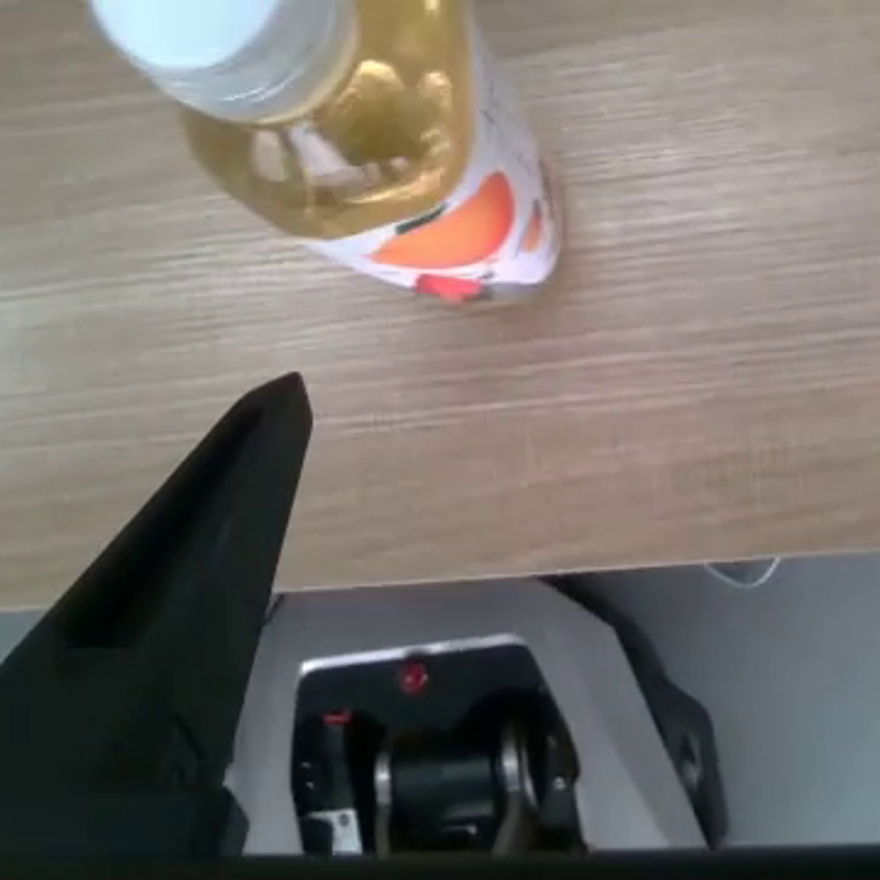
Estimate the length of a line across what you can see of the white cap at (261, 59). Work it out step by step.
Physical size: about 3.4 cm
Edges: (130, 59), (343, 59)
Size in pixels = 343 - 130 = 213 px
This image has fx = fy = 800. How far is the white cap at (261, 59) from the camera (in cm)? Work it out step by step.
Depth = focal length * physical size / size in pixels = 800 * 3.4 / 213 = 12.8 cm
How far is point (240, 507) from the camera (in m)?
0.095
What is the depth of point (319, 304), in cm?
29.1
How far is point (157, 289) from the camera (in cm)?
30.2
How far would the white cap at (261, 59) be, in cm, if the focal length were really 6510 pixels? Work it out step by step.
Depth = focal length * physical size / size in pixels = 6510 * 3.4 / 213 = 103.9 cm
